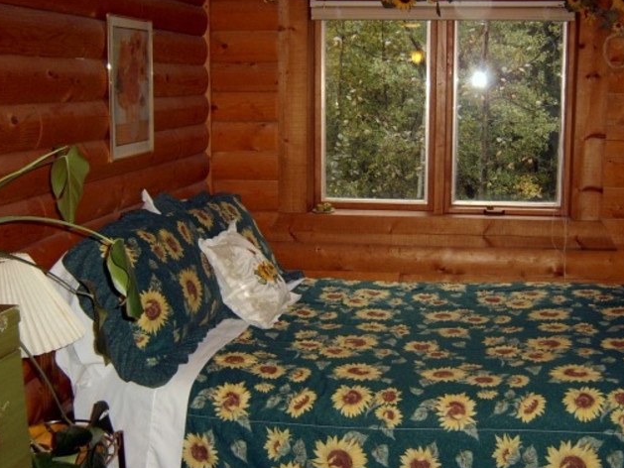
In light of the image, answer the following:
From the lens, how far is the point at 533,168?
4604mm

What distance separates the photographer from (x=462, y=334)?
3.27 metres

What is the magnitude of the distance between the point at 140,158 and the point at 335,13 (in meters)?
1.40

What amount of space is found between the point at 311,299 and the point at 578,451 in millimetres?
1473

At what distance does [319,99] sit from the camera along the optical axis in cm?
468

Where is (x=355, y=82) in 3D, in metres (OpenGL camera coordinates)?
(0.23, 0.80, -4.66)

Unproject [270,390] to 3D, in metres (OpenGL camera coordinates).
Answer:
(-0.13, -0.48, -2.75)

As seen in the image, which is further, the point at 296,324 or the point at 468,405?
the point at 296,324

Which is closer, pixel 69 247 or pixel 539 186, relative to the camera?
pixel 69 247

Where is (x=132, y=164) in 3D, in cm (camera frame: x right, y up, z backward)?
(-72, 28, -359)

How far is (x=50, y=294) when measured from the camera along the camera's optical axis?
2.13 m

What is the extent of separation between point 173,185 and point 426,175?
54.1 inches

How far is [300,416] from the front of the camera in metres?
2.66

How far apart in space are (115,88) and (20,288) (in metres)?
1.47

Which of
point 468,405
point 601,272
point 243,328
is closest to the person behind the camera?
point 468,405

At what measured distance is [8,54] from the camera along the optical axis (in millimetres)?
2598

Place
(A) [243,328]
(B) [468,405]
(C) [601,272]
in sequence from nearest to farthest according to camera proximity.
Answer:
(B) [468,405]
(A) [243,328]
(C) [601,272]

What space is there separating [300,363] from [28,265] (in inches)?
43.3

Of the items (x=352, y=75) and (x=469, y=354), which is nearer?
(x=469, y=354)

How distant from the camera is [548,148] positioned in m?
4.57

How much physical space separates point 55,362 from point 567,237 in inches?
105

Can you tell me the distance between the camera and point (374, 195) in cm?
476

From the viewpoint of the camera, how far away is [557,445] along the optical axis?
256 centimetres
